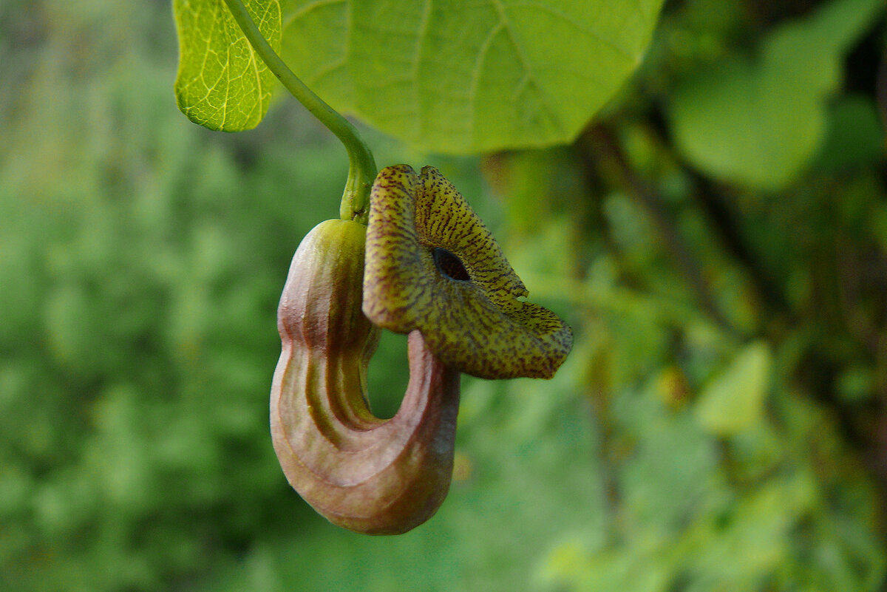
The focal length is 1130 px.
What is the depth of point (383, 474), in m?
0.142
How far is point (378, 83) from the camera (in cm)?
21.0
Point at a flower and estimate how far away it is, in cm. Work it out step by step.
Position in the image: (452, 281)
Endpoints: (372, 191), (542, 378)
Size in pixels = √((542 - 372)² + (378 - 191)²) = 253 px
True size ≈ 3.1 cm
Depth = focal length × true size / size in pixels = 1130 × 3.1 / 253 = 13.8 cm
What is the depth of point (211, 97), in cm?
15.9
